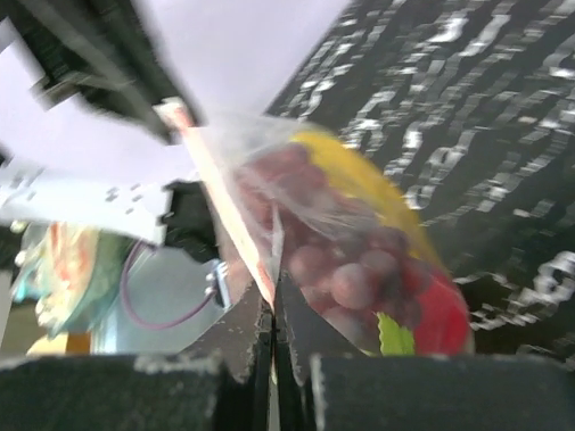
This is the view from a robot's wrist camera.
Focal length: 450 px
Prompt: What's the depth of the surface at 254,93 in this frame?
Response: 81.7 centimetres

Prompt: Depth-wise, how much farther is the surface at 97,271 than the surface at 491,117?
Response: 50.1 centimetres

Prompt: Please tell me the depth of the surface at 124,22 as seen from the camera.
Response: 22.4 centimetres

